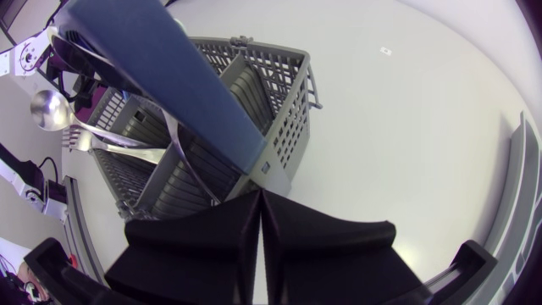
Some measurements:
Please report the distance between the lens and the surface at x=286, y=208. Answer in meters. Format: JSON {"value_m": 0.068}
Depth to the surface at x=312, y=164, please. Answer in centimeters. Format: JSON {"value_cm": 20.1}
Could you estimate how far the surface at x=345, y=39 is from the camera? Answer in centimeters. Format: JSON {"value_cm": 27.1}
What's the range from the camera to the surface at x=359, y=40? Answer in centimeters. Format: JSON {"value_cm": 26.4}
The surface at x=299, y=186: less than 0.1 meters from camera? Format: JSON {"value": false}
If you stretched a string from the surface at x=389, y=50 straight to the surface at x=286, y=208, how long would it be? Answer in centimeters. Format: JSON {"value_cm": 31.8}
